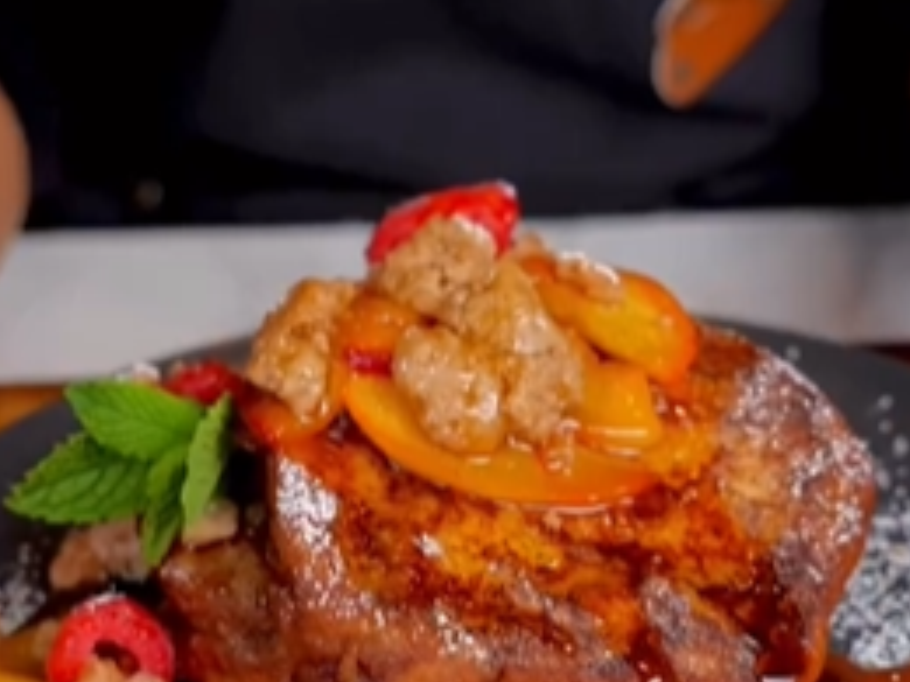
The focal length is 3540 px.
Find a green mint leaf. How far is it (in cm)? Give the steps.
Pixel: (78, 487)
Opposite edges: (5, 498), (145, 480)
Span in pixels = √((145 − 5)² + (498 − 480)²) = 141 px
Real span ≈ 2.7 cm
Depth = focal length × real span / span in pixels = 3540 × 2.7 / 141 = 67.8 cm
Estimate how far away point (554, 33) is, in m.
0.854
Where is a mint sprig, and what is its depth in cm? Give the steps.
Pixel: (131, 463)
Opposite edges: (5, 498), (229, 438)
Span in pixels = √((229 − 5)² + (498 − 438)²) = 232 px
Real span ≈ 4.3 cm
Depth = focal length × real span / span in pixels = 3540 × 4.3 / 232 = 65.6 cm
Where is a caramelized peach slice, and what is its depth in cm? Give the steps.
Pixel: (491, 470)
Opposite edges: (348, 410), (638, 494)
Span in pixels = √((638 − 348)² + (494 − 410)²) = 302 px
Real span ≈ 5.5 cm
Depth = focal length × real span / span in pixels = 3540 × 5.5 / 302 = 64.5 cm
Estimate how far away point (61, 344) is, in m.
0.849
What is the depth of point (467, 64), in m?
0.860
